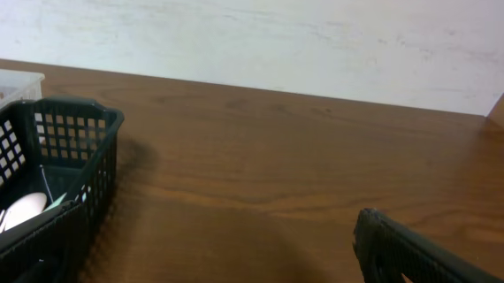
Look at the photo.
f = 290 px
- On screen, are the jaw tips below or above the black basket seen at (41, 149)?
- Below
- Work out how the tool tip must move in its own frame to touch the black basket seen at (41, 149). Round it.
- 21 centimeters to the left / 10 centimeters down / 22 centimeters forward
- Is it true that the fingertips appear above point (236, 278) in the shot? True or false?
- True
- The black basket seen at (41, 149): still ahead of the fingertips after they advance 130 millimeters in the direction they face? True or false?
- True
